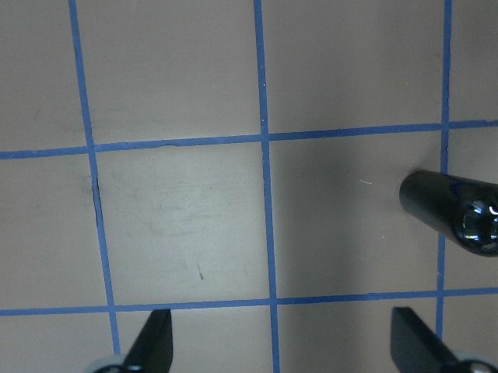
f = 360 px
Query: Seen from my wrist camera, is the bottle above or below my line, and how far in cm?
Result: Up 1.9 centimeters
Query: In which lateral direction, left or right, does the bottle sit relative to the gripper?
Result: Right
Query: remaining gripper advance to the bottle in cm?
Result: 19.0 centimeters
